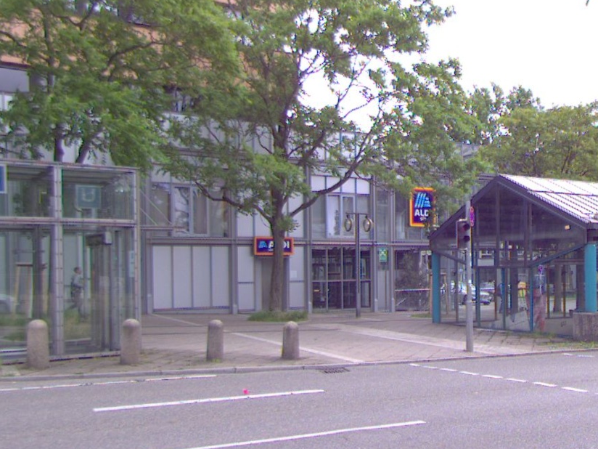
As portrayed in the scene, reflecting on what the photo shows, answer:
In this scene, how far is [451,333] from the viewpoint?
61.2ft

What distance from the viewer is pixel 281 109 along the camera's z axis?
2458cm

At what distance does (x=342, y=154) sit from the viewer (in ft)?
93.1

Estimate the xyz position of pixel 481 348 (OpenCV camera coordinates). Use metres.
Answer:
(3.99, 2.63, 15.27)

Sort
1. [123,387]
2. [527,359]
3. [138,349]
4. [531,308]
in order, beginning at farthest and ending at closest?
[531,308]
[138,349]
[527,359]
[123,387]

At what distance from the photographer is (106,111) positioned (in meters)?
16.4

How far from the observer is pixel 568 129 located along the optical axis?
28.8m

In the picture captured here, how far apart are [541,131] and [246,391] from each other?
23173 mm

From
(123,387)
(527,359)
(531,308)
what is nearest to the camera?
(123,387)

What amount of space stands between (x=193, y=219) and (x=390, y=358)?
17.5 m

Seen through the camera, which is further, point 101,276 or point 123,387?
point 101,276

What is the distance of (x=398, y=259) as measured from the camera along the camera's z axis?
39.6m

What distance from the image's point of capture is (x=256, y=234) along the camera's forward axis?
30899 mm

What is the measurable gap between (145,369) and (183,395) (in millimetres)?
3348

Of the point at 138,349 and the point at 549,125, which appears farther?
the point at 549,125

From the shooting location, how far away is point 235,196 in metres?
27.3

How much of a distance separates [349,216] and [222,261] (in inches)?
234

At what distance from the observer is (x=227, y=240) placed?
30708 mm

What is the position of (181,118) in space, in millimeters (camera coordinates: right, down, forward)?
(-4456, -3979, 30145)

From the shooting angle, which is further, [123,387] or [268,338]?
[268,338]

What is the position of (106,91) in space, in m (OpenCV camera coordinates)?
(-3.95, -2.68, 16.61)

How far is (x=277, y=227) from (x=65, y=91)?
35.8 ft

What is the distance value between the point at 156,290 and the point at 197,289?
1535 mm
